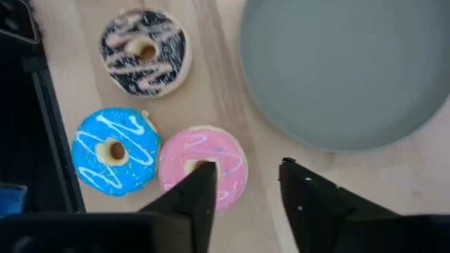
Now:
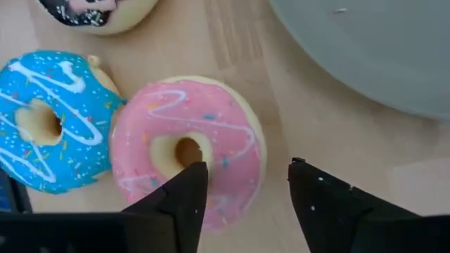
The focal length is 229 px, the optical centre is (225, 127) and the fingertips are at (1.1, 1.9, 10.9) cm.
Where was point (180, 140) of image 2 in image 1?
[201, 162]
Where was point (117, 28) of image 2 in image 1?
[160, 95]
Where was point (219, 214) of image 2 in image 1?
[224, 201]
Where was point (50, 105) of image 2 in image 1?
[121, 141]
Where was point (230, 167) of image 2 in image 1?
[230, 176]
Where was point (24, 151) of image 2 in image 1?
[101, 169]
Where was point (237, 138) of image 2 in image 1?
[233, 161]
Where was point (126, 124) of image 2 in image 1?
[170, 153]
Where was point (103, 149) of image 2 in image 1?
[152, 167]
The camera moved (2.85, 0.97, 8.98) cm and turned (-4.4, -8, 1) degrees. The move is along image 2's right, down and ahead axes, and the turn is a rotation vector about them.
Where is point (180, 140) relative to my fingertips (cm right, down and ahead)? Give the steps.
Match in image 1: (201, 162)
Lens distortion: small
With the camera's turn undone = (201, 162) rotated by (4.4, 8, -1) degrees = (234, 144)
Disparity in x = 234 - 180 = 54 px
Pixels from centre = 234 - 225 = 9 px
Depth = (focal length × move right - pixels from centre × move ahead) / disparity = (229 × 2.85 - 9 × 8.98) / 54 = (652.65 - 80.82) / 54 = 571.83 / 54 = 10.6 cm
Right of the camera = (x - centre x) × depth / focal length = (180 - 225) × 10.6 / 229 = -2.1 cm
Down from the camera = (y - centre y) × depth / focal length = (140 - 127) × 10.6 / 229 = 0.6 cm
Offset = (right, down, depth) - fingertips = (-2.1, 0.6, 10.6) - (1.1, 1.9, 10.9) = (-3.2, -1.3, -0.3) cm
Between the fingers? maybe
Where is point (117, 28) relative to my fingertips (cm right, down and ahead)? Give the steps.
Match in image 1: (160, 95)
Lens distortion: small
With the camera's turn undone = (160, 95) rotated by (4.4, 8, -1) degrees = (192, 79)
Disparity in x = 192 - 117 = 75 px
Pixels from centre = 192 - 225 = -33 px
Depth = (focal length × move right - pixels from centre × move ahead) / disparity = (229 × 2.85 - (-33) × 8.98) / 75 = (652.65 - (-296.34)) / 75 = 948.99 / 75 = 12.7 cm
Right of the camera ≈ -6.1 cm
Down from the camera ≈ -5.6 cm
Offset = (right, down, depth) - fingertips = (-6.1, -5.6, 12.7) - (1.1, 1.9, 10.9) = (-7.2, -7.5, 1.8) cm
Between the fingers? no
